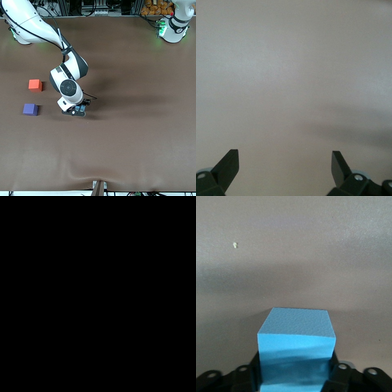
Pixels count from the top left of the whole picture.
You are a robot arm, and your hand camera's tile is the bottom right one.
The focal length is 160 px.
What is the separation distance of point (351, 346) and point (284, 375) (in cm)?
9.2

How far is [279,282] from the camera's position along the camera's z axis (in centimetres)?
17.1

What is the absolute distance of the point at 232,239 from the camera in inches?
6.42

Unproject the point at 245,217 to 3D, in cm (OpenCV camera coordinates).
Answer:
(-4.7, -7.4, 15.7)

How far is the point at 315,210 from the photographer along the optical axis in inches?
5.91

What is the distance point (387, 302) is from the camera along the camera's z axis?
0.549 ft

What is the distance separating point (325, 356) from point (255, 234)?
131 mm

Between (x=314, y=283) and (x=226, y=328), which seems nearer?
(x=314, y=283)

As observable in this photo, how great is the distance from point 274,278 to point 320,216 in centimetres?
7.7

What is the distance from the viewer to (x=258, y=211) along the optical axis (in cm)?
15.4

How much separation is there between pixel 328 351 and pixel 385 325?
9.4 centimetres

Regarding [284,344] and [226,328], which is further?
[226,328]

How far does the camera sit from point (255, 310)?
0.181 meters

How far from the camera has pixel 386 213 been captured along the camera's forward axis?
0.145 meters

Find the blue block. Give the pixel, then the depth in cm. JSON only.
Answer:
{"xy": [296, 348], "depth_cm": 12.5}

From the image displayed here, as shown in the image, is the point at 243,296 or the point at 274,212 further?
the point at 243,296

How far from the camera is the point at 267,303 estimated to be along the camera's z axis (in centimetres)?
17.8

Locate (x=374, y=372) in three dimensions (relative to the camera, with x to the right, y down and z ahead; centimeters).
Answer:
(5.3, 5.2, 9.9)
